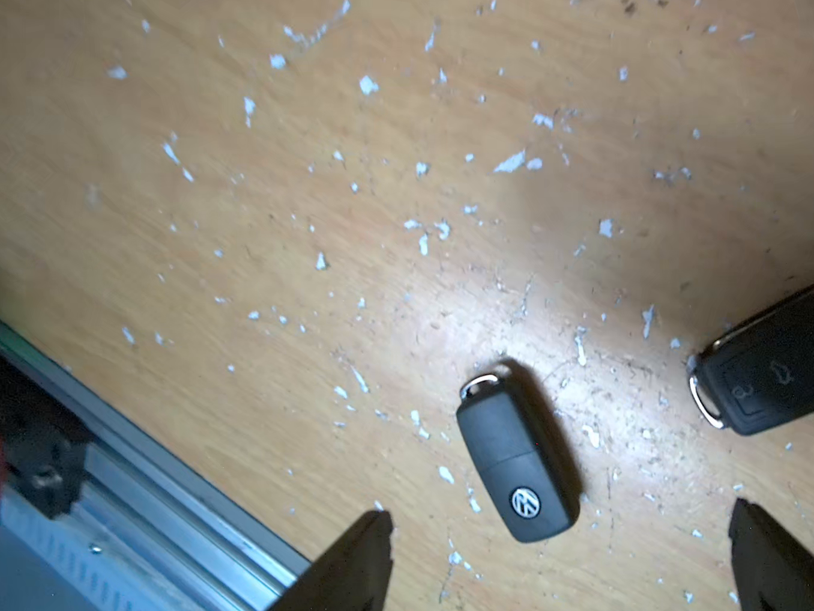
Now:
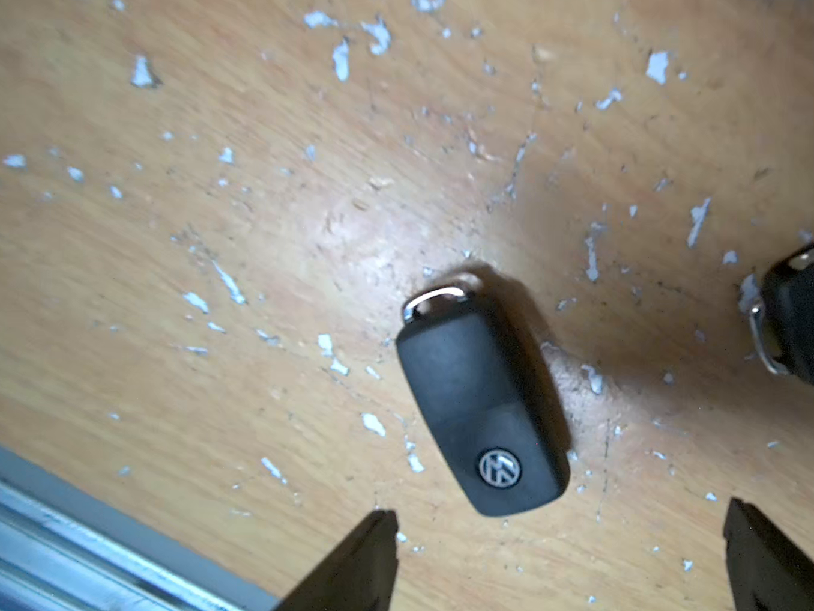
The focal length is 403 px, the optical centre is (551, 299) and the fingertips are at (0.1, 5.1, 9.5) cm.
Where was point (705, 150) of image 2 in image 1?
[644, 274]
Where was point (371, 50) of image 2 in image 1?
[440, 237]
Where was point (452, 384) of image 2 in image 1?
[491, 441]
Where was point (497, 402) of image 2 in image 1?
[521, 452]
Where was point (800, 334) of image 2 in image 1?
[724, 397]
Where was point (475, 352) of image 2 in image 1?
[505, 417]
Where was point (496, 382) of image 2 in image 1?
[519, 438]
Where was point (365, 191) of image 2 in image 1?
[437, 317]
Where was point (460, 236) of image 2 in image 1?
[495, 341]
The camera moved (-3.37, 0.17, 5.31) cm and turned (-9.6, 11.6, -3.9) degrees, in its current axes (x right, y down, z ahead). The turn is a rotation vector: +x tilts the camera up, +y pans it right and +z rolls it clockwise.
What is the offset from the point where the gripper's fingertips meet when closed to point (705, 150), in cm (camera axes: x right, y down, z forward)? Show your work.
Match in image 1: (644, 274)
Lens distortion: small
Corrected for the turn = (644, 274) rotated by (9.6, -11.6, 3.9) degrees = (566, 210)
Shift in x = 566 - 705 = -139 px
Pixels from centre = 566 - 551 = 15 px
Depth = (focal length * move right - pixels from centre * move ahead) / shift = (403 * (-3.37) - 15 * 5.31) / (-139) = (-1358.11 - 79.65) / (-139) = -1437.76 / (-139) = 10.3 cm
Right of the camera ≈ 4.0 cm
Down from the camera ≈ -3.6 cm
Offset = (right, down, depth) - fingertips = (4.0, -3.6, 10.3) - (0.1, 5.1, 9.5) = (3.9, -8.7, 0.8) cm
Is that point where the fingertips would close? no
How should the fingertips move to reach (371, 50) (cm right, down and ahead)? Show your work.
Match in image 1: (440, 237)
Lens distortion: small, but non-square pixels can throw off triangulation
Depth ≈ 10.4 cm
Right of the camera ≈ -4.6 cm
Down from the camera ≈ -6.0 cm
Offset = (right, down, depth) - fingertips = (-4.6, -6.0, 10.4) - (0.1, 5.1, 9.5) = (-4.7, -11.1, 0.9) cm
Is that point where the fingertips would close? no
